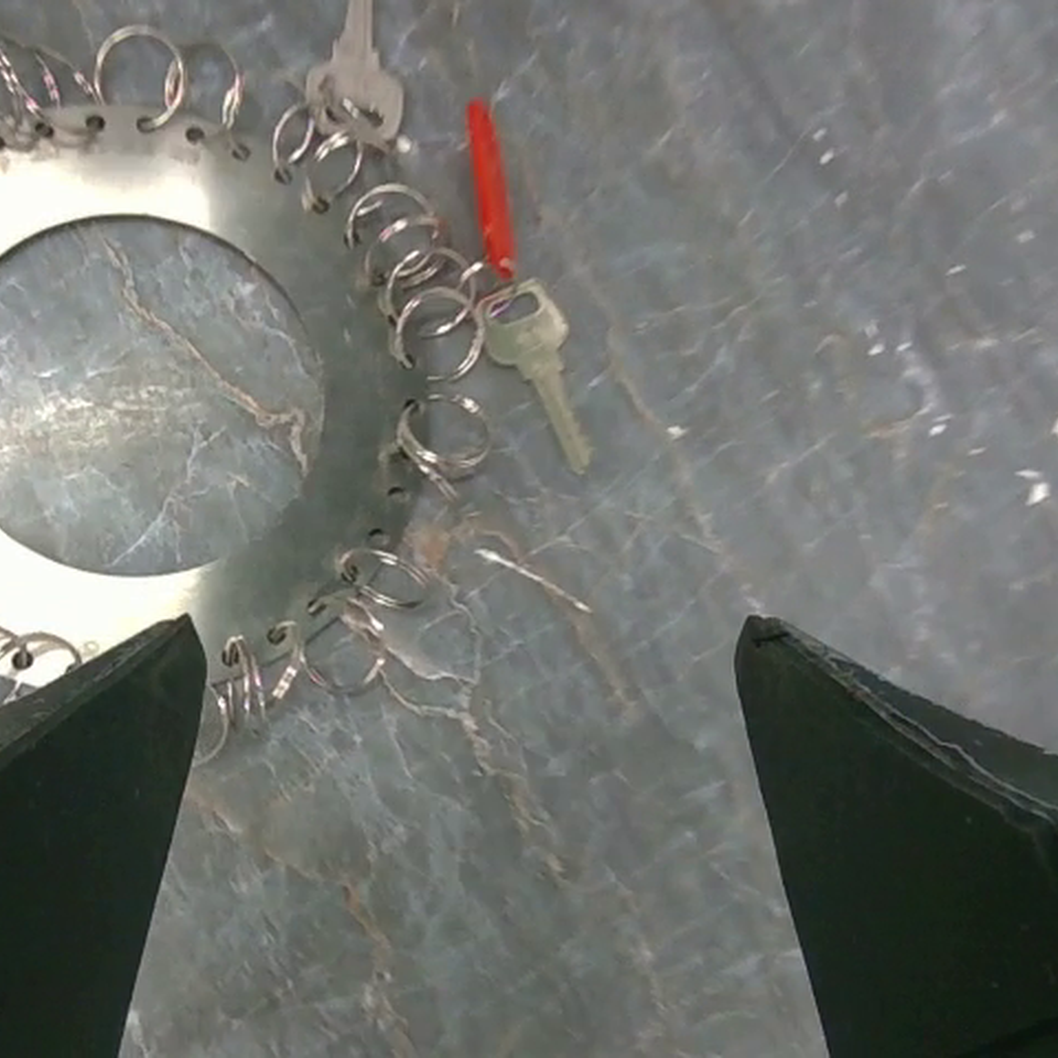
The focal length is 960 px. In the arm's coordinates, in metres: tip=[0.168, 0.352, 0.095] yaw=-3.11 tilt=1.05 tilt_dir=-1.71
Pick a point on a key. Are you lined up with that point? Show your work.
Key: at (525, 340)
Where the gripper would land if lowered vertically: (364, 649)
Gap right in the picture ≈ 0.042 m
Gap up in the picture ≈ 0.082 m
Picture right, in the arm's axes = (cos(yaw), sin(yaw)) = (cos(-3.11), sin(-3.11)) = (-1.000, -0.032)
Picture up, in the arm's axes = (-sin(yaw), cos(yaw)) = (0.032, -1.000)
Move = gap right × picture right + gap up × picture up = 0.042 × (-1.000, -0.032) + 0.082 × (0.032, -1.000) = (-0.039, -0.083) m
Goal = tip + move = (0.168, 0.352) + (-0.039, -0.083) = (0.129, 0.269) m
Distance to move = √((-0.039)² + (-0.083)²) = 0.092 m
Lined up (within 0.02 m)? 0.092 ≥ 0.02, so no
